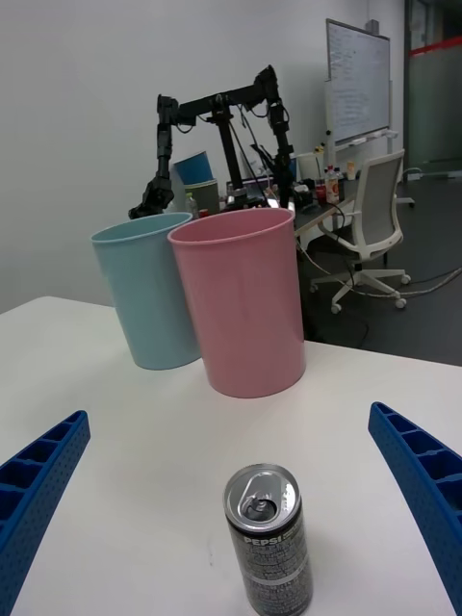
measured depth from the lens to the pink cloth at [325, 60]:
No pink cloth visible.
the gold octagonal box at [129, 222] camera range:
Not in view.
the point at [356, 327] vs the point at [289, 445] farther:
The point at [356, 327].
